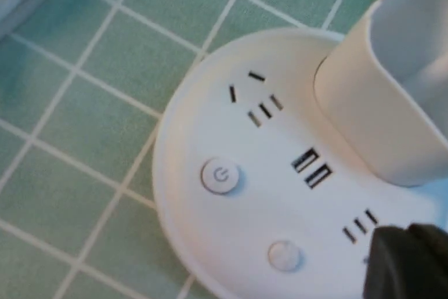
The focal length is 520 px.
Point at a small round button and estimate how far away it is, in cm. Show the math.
Pixel: (219, 175)
Edges: (202, 170), (238, 181)
Size in pixels = sqrt((238 - 202)^2 + (181 - 170)^2) = 38 px
Physical size ≈ 1.5 cm
Distance = focal length * physical size / size in pixels = 520 * 1.5 / 38 = 20.5 cm
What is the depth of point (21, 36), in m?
0.248
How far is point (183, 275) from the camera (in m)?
0.236
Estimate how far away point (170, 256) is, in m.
0.237
